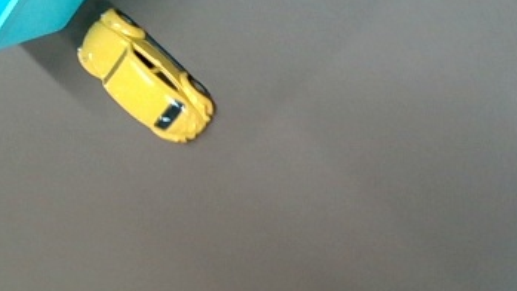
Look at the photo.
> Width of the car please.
About 4.9 cm.
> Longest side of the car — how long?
About 10.7 cm.
